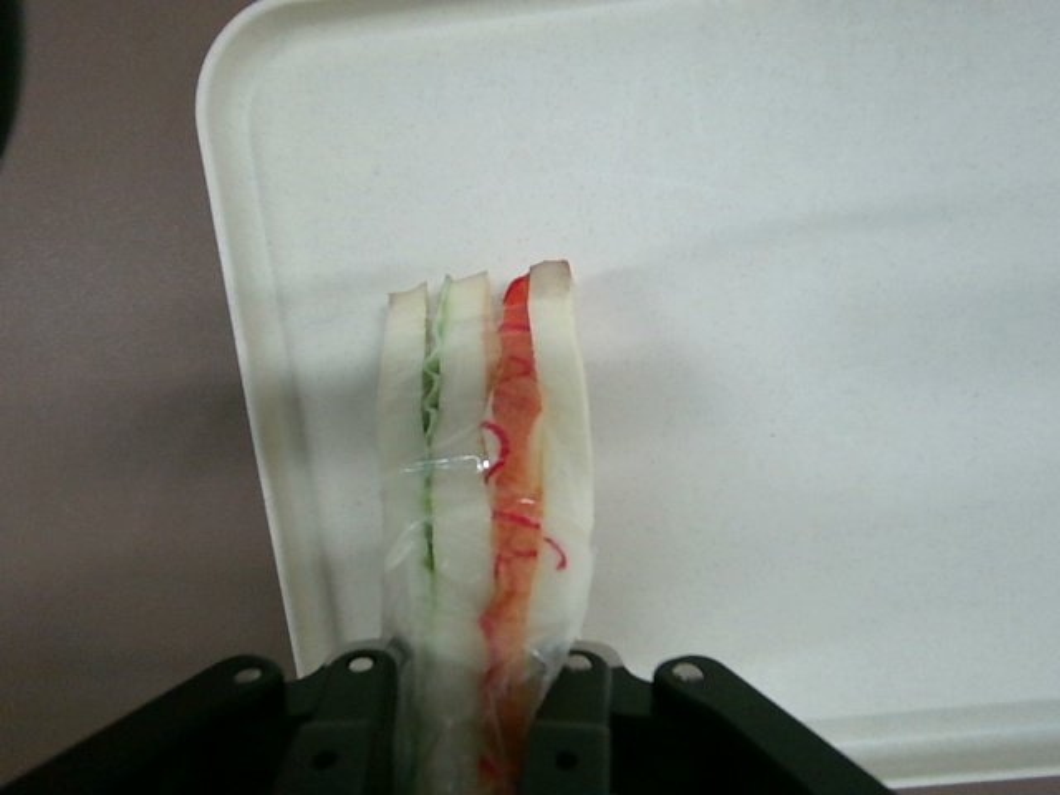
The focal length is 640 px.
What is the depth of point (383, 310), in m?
0.203
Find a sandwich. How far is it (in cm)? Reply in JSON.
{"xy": [484, 515], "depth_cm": 13.5}
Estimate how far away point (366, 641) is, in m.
0.127
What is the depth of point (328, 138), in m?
0.195
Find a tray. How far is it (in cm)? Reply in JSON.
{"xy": [795, 250], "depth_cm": 19.8}
